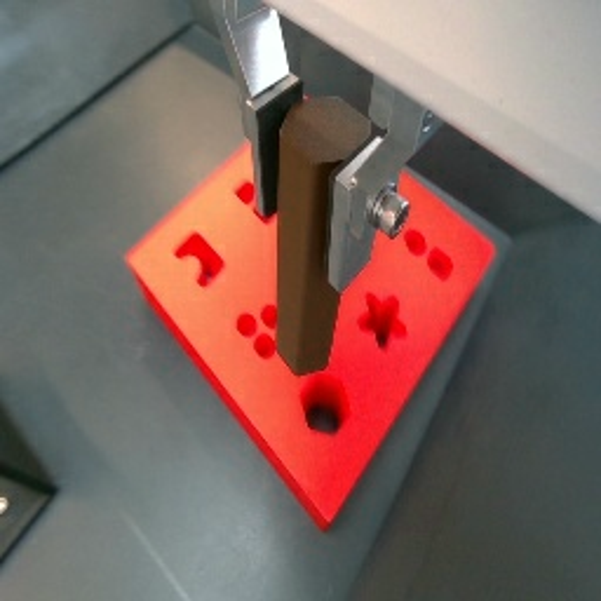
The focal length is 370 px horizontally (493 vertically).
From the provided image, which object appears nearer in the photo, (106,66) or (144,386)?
(144,386)

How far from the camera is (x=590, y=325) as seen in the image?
0.261 meters

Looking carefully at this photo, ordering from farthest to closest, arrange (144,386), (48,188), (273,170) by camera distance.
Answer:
(48,188) → (144,386) → (273,170)

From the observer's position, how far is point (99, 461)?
295 millimetres

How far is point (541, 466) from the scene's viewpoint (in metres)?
0.226

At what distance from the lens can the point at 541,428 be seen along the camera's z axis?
0.241 meters

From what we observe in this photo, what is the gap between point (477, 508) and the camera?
0.236 meters

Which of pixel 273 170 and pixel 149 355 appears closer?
pixel 273 170

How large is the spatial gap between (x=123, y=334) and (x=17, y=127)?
25.3cm

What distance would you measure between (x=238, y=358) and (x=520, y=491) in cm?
19.8

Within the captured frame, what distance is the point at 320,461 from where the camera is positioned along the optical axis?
0.249 meters

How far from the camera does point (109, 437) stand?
30.2cm

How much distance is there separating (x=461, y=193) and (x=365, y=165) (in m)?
0.332

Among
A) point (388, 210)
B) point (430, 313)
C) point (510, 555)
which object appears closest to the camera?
point (388, 210)

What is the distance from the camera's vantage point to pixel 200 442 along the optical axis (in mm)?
302

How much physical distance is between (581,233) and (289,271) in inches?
12.05

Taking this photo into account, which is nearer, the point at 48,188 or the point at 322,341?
the point at 322,341

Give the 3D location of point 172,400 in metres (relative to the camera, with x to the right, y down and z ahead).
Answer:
(-0.104, 0.065, 0.315)

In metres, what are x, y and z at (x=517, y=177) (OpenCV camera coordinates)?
(0.221, -0.091, 0.358)

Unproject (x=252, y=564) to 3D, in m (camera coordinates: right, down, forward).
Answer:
(-0.030, 0.146, 0.267)

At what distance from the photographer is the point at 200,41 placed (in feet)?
1.707

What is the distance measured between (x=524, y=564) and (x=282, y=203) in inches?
7.86

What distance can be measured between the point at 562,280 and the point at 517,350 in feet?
0.209
